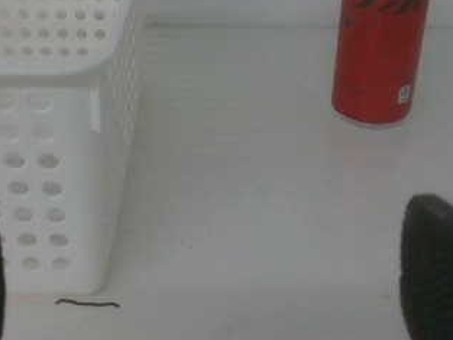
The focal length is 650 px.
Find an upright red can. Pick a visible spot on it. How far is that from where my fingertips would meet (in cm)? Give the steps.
Where the fingertips would meet: at (208, 242), depth ≈ 11.9 cm
Upright red can: at (384, 15), depth ≈ 41.4 cm
Forward = object depth − fingertip depth = 41.4 − 11.9 = 29.5 cm
Right of the fingertips ≈ 12.0 cm
Down from the fingertips ≈ -7.3 cm
Straight-line distance = √(forward² + right² + down²) = √(29.5² + 12.0² + (-7.3)²) = 32.7 cm
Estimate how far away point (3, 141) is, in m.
0.28
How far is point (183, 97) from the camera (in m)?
0.51
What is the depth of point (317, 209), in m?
0.39
